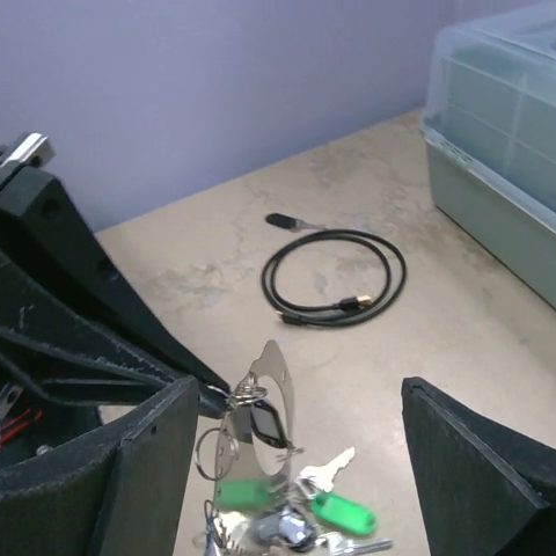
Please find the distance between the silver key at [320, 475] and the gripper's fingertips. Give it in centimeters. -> 27.7 centimeters
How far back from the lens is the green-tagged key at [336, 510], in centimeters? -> 36.9 centimeters
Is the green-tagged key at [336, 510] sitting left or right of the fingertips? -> Right
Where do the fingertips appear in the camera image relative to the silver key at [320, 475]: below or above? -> Above
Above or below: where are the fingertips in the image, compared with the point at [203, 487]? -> Above
